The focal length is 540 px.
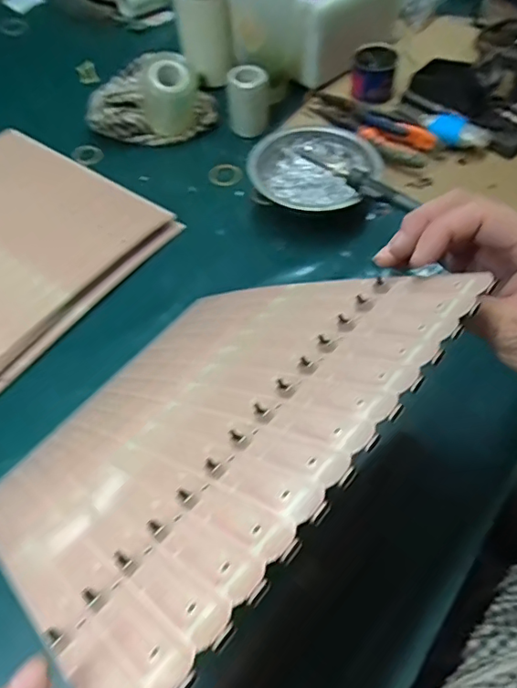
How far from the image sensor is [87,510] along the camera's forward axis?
10.74 inches

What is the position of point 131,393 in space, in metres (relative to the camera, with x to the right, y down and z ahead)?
(-0.089, 0.035, 0.376)

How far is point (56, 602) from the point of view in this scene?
223 mm

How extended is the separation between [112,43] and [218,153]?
0.287 m

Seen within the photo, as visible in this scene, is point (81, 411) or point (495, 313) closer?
point (495, 313)

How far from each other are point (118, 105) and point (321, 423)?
503 millimetres

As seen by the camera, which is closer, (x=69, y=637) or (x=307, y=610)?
(x=69, y=637)

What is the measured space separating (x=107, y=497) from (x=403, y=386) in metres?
0.157

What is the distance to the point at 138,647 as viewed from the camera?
0.181m

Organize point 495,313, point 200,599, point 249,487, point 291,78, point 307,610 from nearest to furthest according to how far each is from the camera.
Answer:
point 200,599 → point 249,487 → point 495,313 → point 307,610 → point 291,78

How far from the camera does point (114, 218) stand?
51.9 centimetres

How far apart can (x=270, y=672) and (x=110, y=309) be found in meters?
0.315

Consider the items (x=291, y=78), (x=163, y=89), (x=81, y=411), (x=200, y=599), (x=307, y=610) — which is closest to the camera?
(x=200, y=599)

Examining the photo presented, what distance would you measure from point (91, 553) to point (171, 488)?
0.144ft

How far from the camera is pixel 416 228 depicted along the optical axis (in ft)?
0.958

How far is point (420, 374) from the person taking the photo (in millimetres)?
226

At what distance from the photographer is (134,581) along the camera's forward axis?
0.684 feet

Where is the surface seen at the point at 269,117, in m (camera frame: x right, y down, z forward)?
(0.013, -0.260, 0.616)

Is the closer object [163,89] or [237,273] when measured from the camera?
[237,273]

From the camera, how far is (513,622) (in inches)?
17.26

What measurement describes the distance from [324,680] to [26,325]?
0.349m

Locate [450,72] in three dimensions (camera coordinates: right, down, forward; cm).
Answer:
(20.8, -29.3, 58.0)

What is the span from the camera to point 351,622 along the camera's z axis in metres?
0.352
